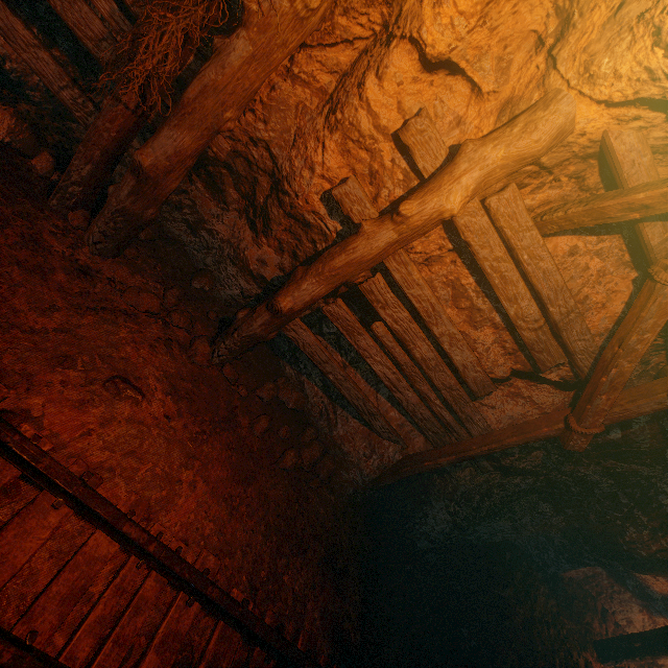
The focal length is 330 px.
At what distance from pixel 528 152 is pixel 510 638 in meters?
6.26

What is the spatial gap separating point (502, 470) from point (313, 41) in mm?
5016

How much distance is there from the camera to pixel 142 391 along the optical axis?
2912mm

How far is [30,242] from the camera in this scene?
9.23ft

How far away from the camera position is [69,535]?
2.17m

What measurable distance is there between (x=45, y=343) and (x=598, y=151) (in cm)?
436

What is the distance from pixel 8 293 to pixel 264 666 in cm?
353

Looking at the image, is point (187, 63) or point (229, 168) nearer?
point (187, 63)

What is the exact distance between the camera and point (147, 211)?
3068mm

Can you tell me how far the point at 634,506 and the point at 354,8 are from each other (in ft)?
21.7

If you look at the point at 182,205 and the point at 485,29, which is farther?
the point at 182,205

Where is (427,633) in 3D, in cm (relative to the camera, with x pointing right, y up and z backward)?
(118, -378, -423)

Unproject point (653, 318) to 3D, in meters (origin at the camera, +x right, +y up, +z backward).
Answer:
(2.42, 0.11, -2.52)

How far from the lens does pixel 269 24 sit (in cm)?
211

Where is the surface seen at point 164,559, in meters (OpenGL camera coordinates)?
(-1.21, -1.61, -2.38)

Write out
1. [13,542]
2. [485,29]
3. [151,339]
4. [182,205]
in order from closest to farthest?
[13,542], [485,29], [151,339], [182,205]

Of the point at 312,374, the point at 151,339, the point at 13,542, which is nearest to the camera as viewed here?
the point at 13,542

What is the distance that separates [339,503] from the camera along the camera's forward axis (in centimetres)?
433

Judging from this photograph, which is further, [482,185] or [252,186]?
[252,186]

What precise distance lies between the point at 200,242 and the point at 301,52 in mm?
2418

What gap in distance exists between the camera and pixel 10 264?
263cm

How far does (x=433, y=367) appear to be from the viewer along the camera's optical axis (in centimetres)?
364

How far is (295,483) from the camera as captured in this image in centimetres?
394
